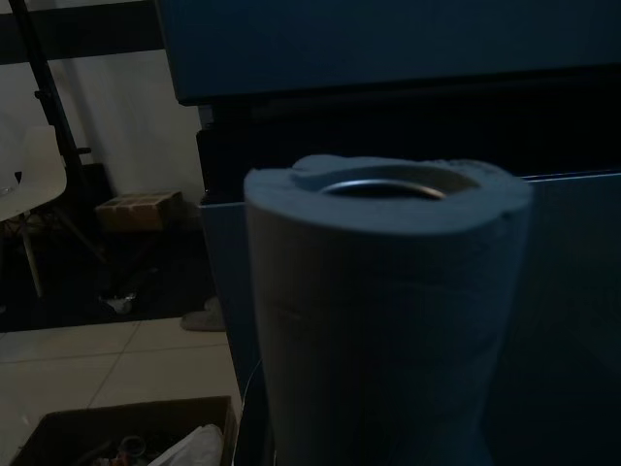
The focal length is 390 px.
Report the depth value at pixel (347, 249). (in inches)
approx. 2.8 inches

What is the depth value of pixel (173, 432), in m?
approx. 0.915 metres

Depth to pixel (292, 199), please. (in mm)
approx. 65 millimetres

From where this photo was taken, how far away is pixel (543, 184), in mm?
approx. 203 millimetres

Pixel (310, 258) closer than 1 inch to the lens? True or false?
false

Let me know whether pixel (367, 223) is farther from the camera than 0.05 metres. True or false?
true

